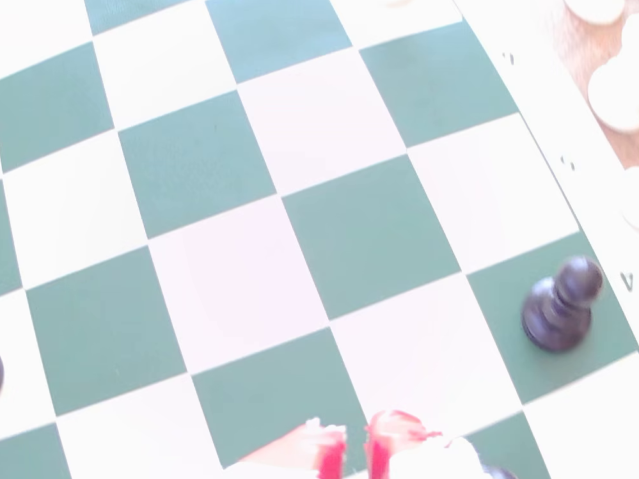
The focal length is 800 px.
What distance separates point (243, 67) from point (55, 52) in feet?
0.207

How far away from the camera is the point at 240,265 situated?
20.5 centimetres

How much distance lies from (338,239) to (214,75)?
0.212ft

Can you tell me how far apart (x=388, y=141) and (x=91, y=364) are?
3.97 inches

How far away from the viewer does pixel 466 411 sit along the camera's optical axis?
0.187 meters

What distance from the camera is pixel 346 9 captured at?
239 mm

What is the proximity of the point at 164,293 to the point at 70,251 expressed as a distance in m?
0.030

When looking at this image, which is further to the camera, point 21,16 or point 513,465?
point 21,16

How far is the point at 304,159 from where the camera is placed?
0.217 m

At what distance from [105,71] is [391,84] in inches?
3.43

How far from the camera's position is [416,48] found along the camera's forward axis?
0.761ft

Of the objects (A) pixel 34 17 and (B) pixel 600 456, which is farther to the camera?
(A) pixel 34 17

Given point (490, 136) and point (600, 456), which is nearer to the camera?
point (600, 456)

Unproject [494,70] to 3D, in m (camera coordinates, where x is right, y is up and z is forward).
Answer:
(0.053, 0.052, 0.229)

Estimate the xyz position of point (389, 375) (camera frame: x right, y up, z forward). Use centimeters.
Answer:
(1.7, -3.3, 19.2)

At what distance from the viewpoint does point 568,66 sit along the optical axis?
9.09 inches

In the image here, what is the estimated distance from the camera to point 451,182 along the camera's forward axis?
21.4 cm

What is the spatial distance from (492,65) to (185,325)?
0.119 metres

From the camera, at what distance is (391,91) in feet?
0.741

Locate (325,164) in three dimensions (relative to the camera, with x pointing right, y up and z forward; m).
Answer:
(0.002, 0.021, 0.216)

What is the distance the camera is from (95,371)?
0.634 ft
